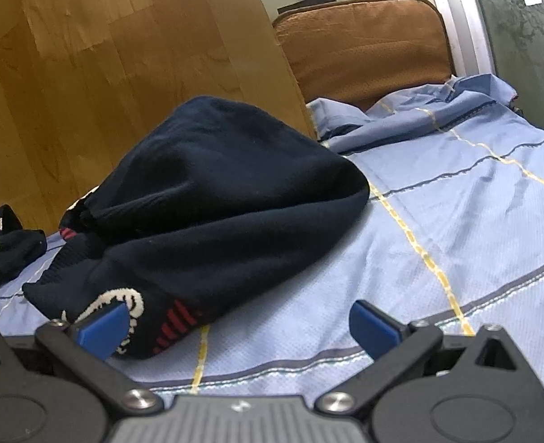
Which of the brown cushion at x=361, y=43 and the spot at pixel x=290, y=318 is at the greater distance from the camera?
brown cushion at x=361, y=43
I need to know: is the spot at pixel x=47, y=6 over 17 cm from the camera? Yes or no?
yes
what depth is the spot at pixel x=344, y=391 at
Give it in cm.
6.5
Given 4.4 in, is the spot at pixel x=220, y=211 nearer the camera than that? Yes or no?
no
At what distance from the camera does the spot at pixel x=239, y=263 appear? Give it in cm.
19.3
